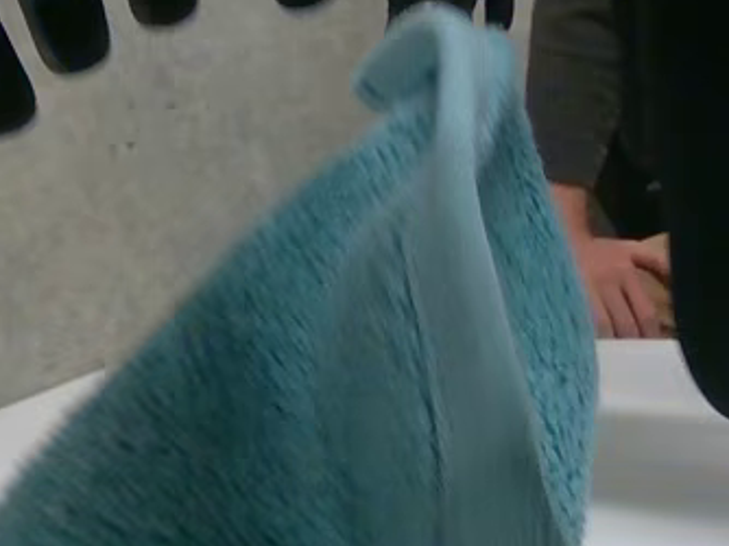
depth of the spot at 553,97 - 90.0 cm
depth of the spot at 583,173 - 89.6 cm
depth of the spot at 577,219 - 86.5 cm
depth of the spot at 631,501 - 37.6 cm
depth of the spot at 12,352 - 75.4 cm
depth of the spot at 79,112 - 82.3 cm
